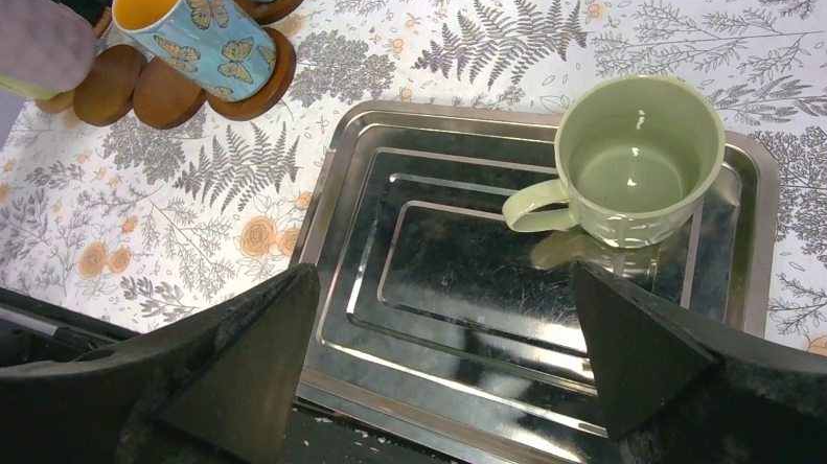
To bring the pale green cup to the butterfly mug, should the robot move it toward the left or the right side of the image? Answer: left
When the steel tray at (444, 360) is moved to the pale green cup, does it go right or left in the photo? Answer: right
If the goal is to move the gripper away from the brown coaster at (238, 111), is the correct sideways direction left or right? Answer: right
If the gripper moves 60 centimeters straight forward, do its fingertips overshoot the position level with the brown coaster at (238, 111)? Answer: yes
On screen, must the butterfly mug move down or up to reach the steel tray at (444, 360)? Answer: down
